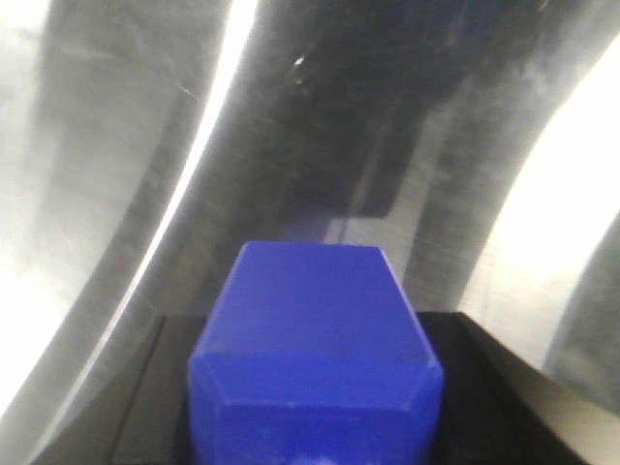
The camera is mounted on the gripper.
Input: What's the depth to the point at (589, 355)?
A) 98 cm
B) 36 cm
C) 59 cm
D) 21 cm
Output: D)
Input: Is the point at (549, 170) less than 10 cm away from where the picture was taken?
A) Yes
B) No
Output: B)
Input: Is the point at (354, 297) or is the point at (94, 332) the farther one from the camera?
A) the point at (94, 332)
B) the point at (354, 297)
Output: A)
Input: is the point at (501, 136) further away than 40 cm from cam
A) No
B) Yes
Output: A)
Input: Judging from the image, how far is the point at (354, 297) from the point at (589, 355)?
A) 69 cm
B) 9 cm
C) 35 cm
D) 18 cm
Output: D)
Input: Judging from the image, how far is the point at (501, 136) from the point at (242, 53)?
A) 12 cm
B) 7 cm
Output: A)
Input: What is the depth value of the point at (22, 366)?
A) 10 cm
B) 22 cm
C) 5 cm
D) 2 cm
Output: B)
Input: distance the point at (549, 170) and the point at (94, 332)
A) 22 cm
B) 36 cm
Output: A)
